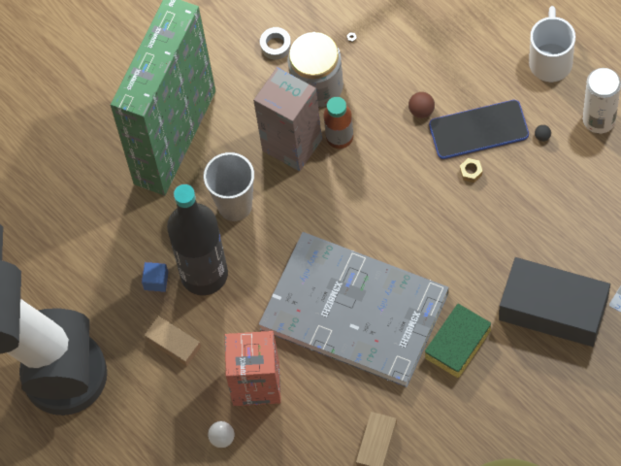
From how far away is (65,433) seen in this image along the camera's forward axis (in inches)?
144.48

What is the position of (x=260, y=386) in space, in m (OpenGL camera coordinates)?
(-0.075, -0.232, -3.599)

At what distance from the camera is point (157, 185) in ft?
12.454

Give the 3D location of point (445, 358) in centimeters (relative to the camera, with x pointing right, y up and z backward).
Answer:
(20.7, -19.3, -365.1)

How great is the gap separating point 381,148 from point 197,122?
30.1 cm

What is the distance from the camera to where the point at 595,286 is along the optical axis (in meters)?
3.652

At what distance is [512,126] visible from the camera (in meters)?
3.829

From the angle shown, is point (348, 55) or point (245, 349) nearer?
point (245, 349)

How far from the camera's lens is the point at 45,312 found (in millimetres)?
3597

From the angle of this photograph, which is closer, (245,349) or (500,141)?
(245,349)

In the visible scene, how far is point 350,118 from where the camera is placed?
377.4cm

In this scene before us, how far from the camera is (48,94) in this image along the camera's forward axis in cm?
391.0

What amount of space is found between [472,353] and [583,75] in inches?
20.69

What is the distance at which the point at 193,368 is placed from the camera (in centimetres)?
370.1

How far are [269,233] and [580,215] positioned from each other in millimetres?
494

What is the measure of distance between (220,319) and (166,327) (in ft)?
0.289

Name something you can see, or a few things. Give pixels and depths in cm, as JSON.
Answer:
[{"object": "box", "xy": [288, 118], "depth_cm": 366.4}]
